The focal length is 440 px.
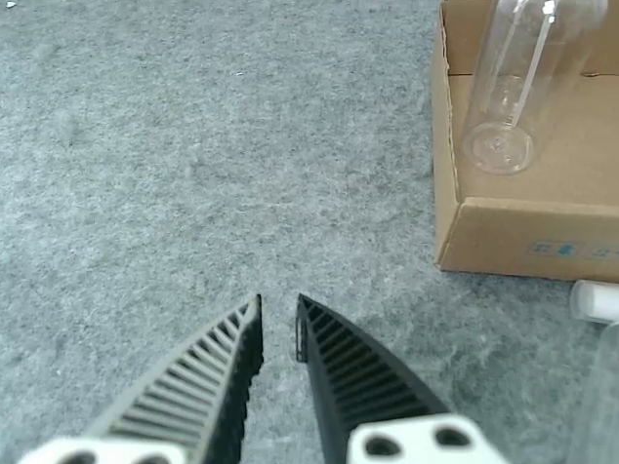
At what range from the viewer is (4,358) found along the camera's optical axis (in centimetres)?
21.6

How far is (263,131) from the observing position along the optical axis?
286 millimetres

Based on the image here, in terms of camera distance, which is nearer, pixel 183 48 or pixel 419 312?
pixel 419 312

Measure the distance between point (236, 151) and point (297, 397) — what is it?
0.511ft

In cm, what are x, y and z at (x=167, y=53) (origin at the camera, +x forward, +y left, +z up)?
(34.6, 11.1, 14.0)

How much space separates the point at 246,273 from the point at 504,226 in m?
0.125

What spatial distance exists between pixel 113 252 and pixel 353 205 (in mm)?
136

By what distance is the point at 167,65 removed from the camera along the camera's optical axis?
0.336m

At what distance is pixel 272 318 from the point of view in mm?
213

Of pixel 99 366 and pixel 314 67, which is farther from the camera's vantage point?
pixel 314 67

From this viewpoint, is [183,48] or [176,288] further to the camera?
[183,48]

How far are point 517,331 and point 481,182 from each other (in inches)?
3.37

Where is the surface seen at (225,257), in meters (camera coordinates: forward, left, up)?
(0.235, 0.045, -0.014)

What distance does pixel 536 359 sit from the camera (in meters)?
0.191

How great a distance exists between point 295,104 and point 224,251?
0.119 m

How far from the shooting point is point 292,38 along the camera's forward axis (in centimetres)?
33.9

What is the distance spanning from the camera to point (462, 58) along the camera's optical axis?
284mm

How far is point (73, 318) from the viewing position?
225 millimetres

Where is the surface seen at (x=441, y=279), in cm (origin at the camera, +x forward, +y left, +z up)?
(21.6, -6.5, -2.3)

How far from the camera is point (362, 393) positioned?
0.291 feet

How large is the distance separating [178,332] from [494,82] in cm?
19.6
